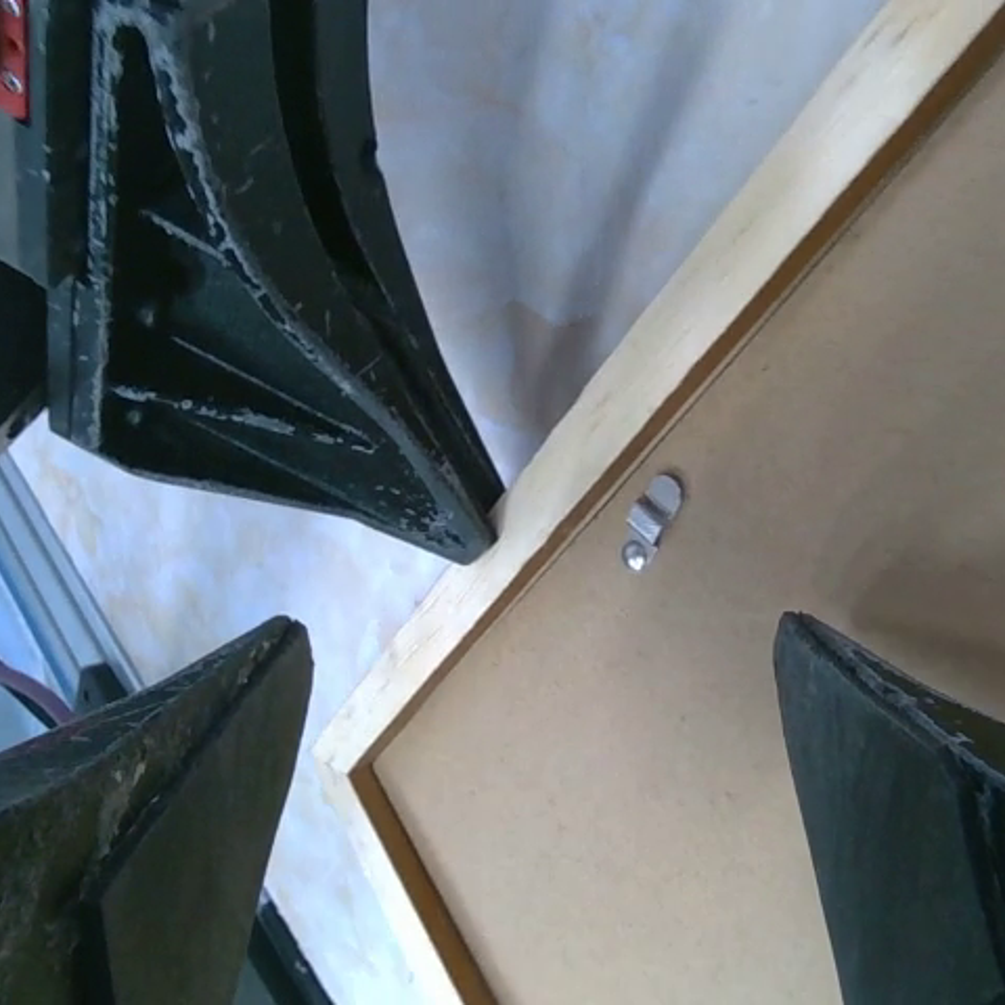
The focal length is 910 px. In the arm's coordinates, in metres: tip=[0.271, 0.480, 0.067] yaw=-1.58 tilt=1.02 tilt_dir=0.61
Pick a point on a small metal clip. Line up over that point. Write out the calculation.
Small metal clip: at (652, 518)
Going straight down, the gripper lands at: (677, 600)
Error right in the picture ≈ -0.005 m
Error up in the picture ≈ 0.016 m
Picture right, in the arm's axes = (cos(yaw), sin(yaw)) = (cos(-1.58), sin(-1.58)) = (-0.009, -1.000)
Picture up, in the arm's axes = (-sin(yaw), cos(yaw)) = (1.000, -0.009)
Move = error right × picture right + error up × picture up = -0.005 × (-0.009, -1.000) + 0.016 × (1.000, -0.009) = (0.016, 0.005) m
Goal = tip + move = (0.271, 0.480) + (0.016, 0.005) = (0.287, 0.485) m
Length of the move = √(0.016² + 0.005²) = 0.017 m
Lined up to begin with (within 0.02 m)? 0.017 < 0.02, so yes
